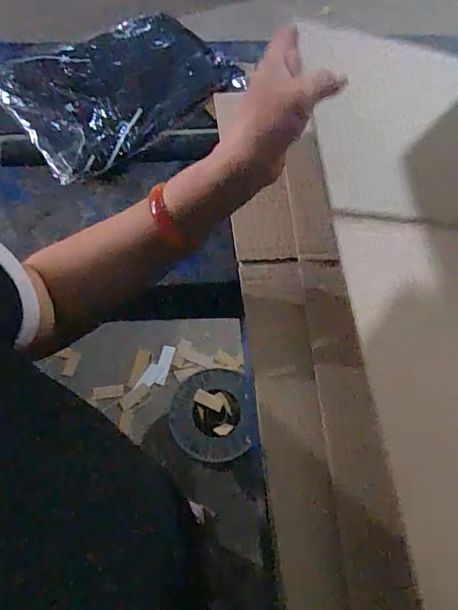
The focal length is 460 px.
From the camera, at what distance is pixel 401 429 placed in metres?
0.371

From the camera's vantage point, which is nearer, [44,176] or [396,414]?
[396,414]

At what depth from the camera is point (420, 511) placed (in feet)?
1.180

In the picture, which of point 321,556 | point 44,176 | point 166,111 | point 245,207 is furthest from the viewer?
point 166,111

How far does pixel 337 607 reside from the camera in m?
0.352

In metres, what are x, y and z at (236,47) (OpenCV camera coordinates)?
(0.010, -0.351, 0.621)

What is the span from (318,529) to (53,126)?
0.487 meters

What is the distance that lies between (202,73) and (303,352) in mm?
405

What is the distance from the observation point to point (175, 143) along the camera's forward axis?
55.5 cm

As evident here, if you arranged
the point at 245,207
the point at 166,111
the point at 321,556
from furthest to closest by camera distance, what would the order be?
the point at 166,111 > the point at 245,207 > the point at 321,556

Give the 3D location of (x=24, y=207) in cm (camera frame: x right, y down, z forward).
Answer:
(-23.2, -11.1, 52.4)

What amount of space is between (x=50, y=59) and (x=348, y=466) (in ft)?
1.848

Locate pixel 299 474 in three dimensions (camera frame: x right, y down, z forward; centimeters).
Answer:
(5.8, 13.9, 38.4)

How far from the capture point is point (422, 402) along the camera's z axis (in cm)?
36.7

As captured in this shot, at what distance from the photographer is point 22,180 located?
521 mm

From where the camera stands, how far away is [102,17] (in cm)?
62.8

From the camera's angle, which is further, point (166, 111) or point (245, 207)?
point (166, 111)

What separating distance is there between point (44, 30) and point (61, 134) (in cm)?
28.1

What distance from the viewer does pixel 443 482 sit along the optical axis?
358 millimetres

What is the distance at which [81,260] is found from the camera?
389 millimetres

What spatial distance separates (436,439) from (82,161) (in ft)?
1.423

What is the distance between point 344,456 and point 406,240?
0.183m

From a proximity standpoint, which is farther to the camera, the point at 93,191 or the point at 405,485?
the point at 93,191
